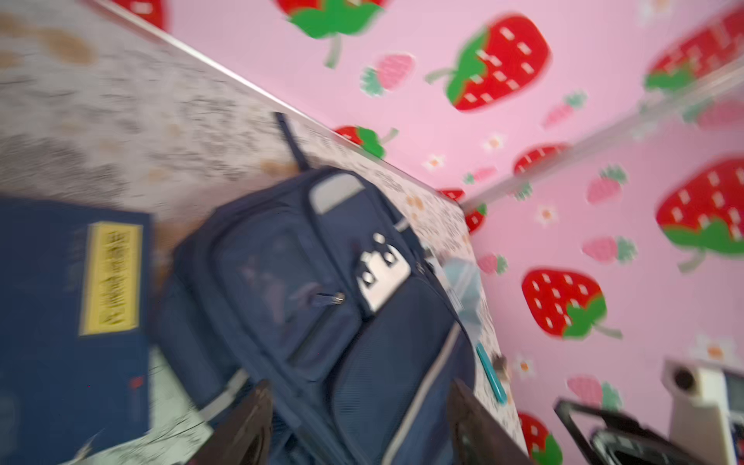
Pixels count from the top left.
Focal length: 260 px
Input: Does the blue book fall outside a 180 millimeters radius around the gripper's fingertips?
a: Yes
b: No
Output: a: Yes
Input: Gripper fingertips to the bag near [306, 301], straight line: at most 500 millimeters?
a: Yes
b: No
Output: a: Yes
